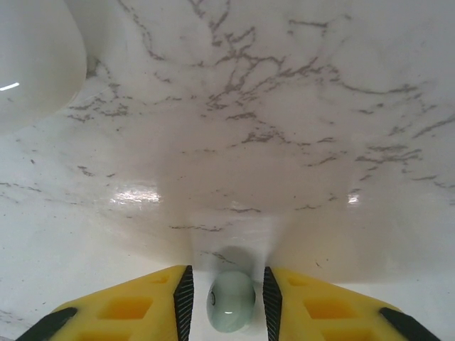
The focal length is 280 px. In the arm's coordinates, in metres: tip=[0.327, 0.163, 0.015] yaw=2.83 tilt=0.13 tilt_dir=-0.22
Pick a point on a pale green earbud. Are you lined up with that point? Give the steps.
Pale green earbud: at (231, 298)
Spot straight below the gripper: (231, 275)
Error right in the image ~ 0.001 m
Error up in the image ~ -0.002 m
Image right, in the arm's axes = (cos(yaw), sin(yaw)) = (cos(2.83), sin(2.83)) = (-0.952, 0.307)
Image up, in the arm's axes = (-sin(yaw), cos(yaw)) = (-0.307, -0.952)
Move = error right * image right + error up * image up = 0.001 * (-0.952, 0.307) + (-0.002) * (-0.307, -0.952) = (0.000, 0.002) m
Goal = tip + move = (0.327, 0.163) + (0.000, 0.002) = (0.327, 0.165) m
Length of the move = sqrt(0.000**2 + 0.002**2) = 0.002 m
Lined up (within 0.02 m)? 0.002 < 0.02, so yes
